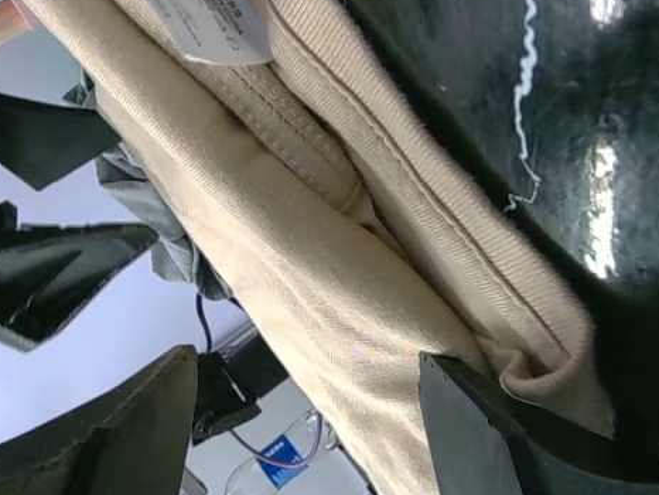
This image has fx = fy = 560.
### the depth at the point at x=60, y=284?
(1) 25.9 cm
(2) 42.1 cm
1

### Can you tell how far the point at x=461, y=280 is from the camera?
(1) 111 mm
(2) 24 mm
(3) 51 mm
1

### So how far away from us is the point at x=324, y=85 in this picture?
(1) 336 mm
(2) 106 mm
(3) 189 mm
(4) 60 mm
2

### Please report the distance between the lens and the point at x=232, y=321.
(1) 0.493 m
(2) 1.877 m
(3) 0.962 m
3

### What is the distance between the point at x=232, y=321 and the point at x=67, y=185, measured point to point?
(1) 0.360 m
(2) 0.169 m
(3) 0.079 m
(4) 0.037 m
1

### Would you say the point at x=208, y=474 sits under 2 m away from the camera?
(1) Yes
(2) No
1

